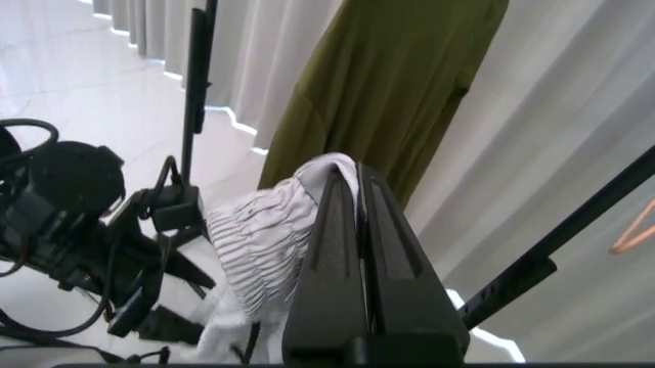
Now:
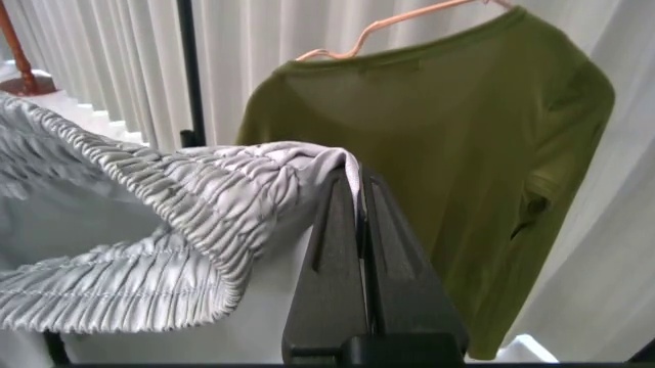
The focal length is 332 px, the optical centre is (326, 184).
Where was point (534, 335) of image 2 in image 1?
[461, 288]
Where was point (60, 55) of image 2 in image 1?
out of view
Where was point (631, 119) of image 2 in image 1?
[588, 106]
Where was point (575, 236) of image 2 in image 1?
[517, 204]
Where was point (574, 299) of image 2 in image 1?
[502, 259]
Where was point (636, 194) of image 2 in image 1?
[573, 174]
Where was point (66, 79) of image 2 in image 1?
out of view
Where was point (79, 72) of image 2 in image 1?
out of view
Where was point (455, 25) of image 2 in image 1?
out of view
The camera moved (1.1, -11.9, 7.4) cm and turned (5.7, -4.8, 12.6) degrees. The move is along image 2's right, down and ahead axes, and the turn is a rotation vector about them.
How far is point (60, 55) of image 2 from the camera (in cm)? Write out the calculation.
In image 1: out of view, so can't triangulate
Depth ≈ 204.0 cm
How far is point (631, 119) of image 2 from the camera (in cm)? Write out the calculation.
In image 1: (588, 106)
Lens distortion: small
With the camera's turn undone = (588, 106) rotated by (-5.7, 4.8, -12.6) degrees = (606, 75)
Parallax in y = 75 − 119 = -44 px
Pixels from centre = 75 − 184 = -109 px
Depth = (focal length × move down − pixels from centre × move ahead) / parallax = (332 × (-11.9) − (-109) × 7.4) / (-44) = (-3950.8 − (-806.6)) / (-44) = -3144.2 / (-44) = 71.5 cm
